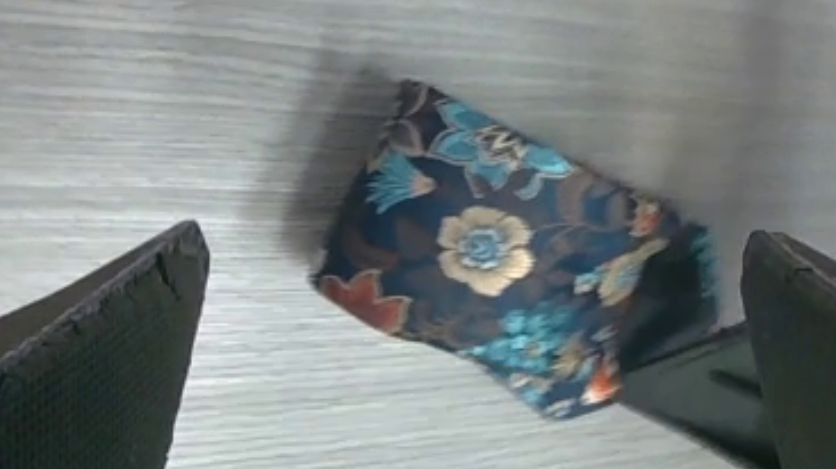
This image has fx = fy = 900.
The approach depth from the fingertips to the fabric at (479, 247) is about 5.1 centimetres.
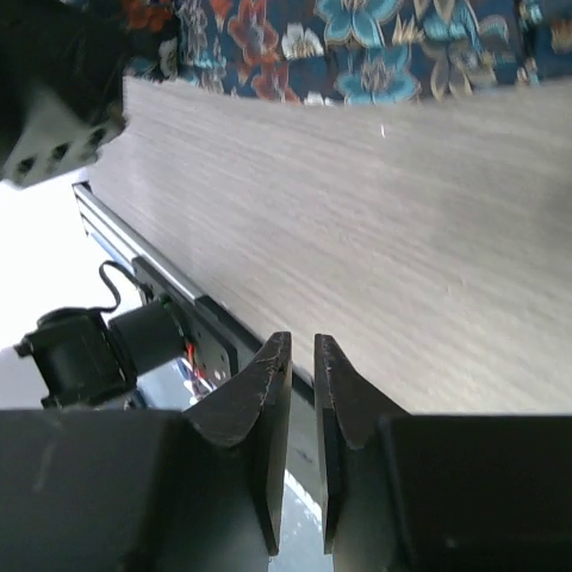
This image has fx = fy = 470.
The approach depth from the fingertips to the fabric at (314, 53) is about 10.7 centimetres.
